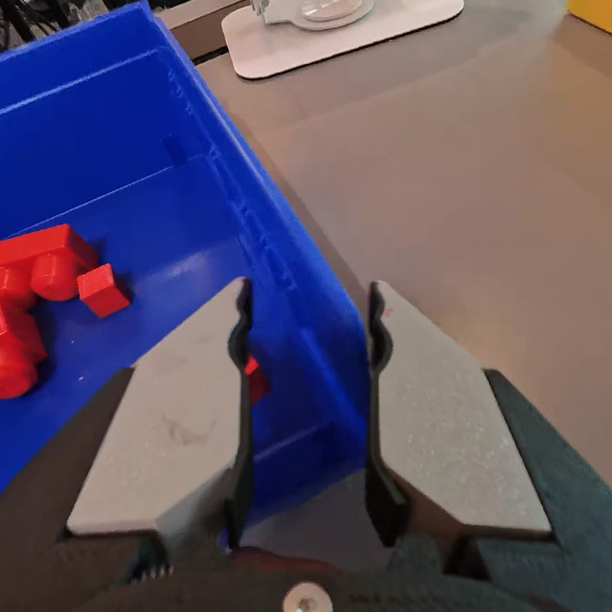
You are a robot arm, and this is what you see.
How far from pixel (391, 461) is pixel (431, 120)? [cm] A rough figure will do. 30
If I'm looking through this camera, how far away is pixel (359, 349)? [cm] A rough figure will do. 11
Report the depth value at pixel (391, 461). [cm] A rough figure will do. 7
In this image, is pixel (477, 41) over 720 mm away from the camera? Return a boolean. false
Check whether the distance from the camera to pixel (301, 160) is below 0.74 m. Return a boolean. true
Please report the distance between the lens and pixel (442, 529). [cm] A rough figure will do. 6
